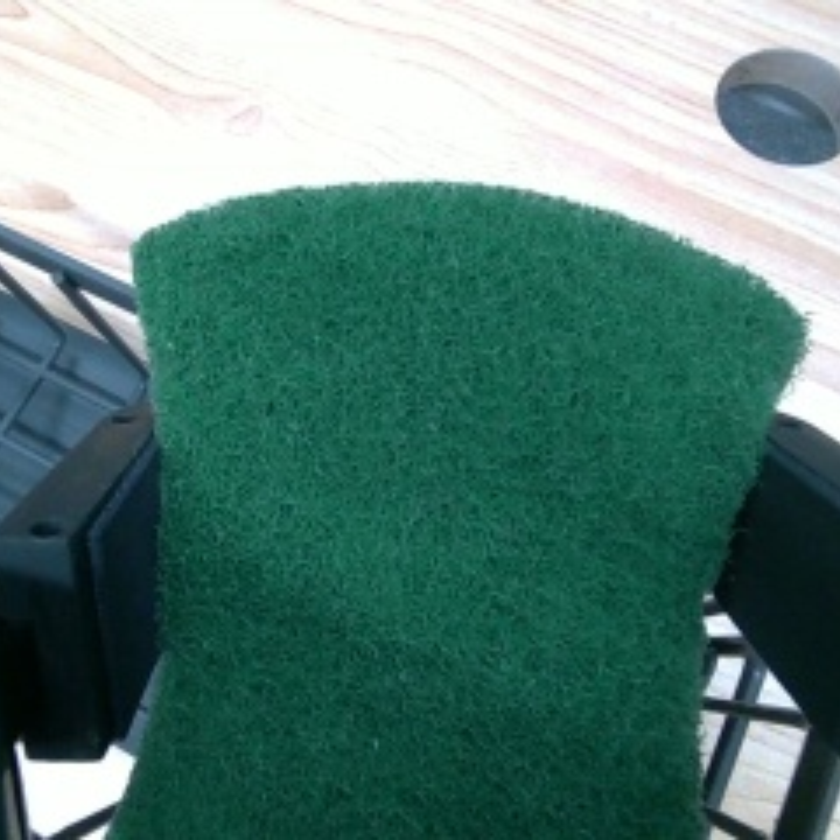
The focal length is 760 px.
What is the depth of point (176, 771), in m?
0.076
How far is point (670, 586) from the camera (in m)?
0.076
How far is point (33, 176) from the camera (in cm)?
27.3
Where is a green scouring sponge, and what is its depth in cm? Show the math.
Pixel: (470, 376)
Edge pixels: (167, 506), (730, 526)
Apparent span = √((730 − 167)² + (526 − 506)²) = 563 px
Actual span ≈ 5.8 cm
Distance = focal length × actual span ÷ apparent span = 760 × 5.8 ÷ 563 = 7.8 cm
